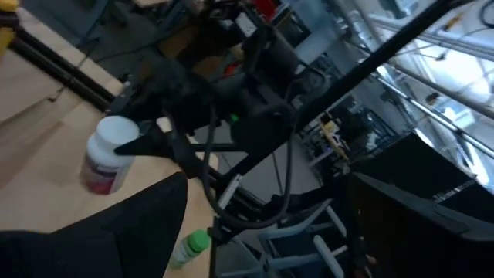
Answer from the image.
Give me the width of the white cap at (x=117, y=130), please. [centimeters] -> approx. 5.3 cm
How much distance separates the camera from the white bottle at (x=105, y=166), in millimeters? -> approx. 331 mm
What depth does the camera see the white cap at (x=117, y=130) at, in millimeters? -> approx. 333 mm
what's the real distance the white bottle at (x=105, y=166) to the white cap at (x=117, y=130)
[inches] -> approx. 2.0 in
